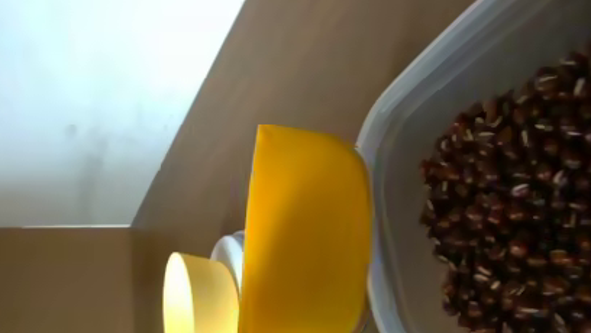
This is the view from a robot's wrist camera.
[request] am i right that point (487,170) is further from camera than point (273,35)
(yes/no)
[reply] no
[request] Determine whether point (73,109) or point (219,186) is closer to the camera.
[reply] point (219,186)
[request] Tell me the distance from the camera to point (277,84).
[reply] 0.457 meters
[request] Quick one: depth of point (128,326)?
[reply] 1.101 meters
[request] Please report the distance between the lens and point (209,138).
[reply] 0.636 meters
